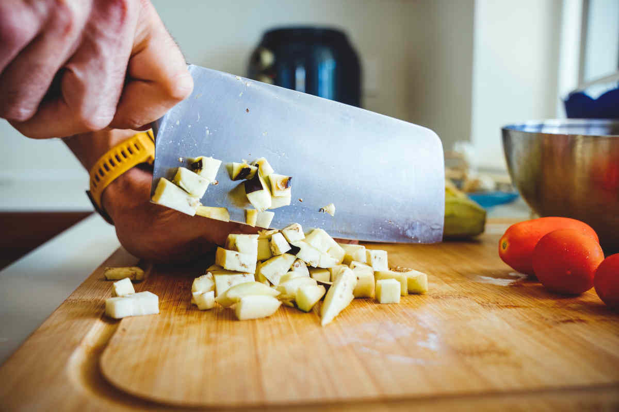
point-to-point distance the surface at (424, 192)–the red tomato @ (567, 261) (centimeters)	11.2
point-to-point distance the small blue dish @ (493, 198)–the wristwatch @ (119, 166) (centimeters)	40.0
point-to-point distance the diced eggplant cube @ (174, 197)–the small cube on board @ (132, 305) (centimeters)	6.9
